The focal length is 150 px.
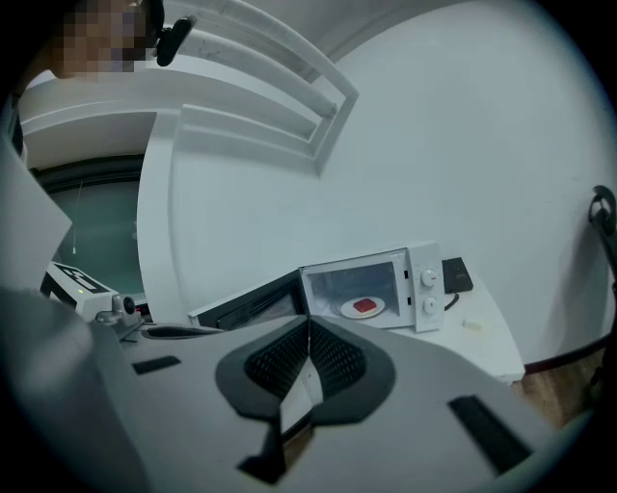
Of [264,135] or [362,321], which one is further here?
[264,135]

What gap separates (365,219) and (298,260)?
483 millimetres

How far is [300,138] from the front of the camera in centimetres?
104.2

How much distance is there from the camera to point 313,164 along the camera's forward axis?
108.9cm

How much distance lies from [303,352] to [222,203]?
0.642 m

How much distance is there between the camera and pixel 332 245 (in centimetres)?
102.7

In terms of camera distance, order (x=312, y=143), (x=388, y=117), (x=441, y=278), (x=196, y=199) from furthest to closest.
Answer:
1. (x=312, y=143)
2. (x=388, y=117)
3. (x=196, y=199)
4. (x=441, y=278)

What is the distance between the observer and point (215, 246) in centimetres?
51.0

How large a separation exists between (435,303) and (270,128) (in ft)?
4.077

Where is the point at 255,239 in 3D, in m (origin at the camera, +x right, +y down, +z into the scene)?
(-0.240, -0.024, 0.640)

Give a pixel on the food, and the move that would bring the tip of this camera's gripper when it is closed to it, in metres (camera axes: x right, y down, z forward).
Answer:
(364,306), offset (0.198, 0.158, 0.346)

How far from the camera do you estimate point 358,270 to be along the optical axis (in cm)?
68.6

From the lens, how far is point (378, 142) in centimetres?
72.5

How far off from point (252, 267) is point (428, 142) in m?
1.089

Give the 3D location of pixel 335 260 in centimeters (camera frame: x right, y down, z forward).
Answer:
(8.4, 4.9, 43.8)

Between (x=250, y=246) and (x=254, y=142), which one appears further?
(x=254, y=142)

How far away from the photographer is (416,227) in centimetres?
66.4

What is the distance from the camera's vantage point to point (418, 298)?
0.310 meters
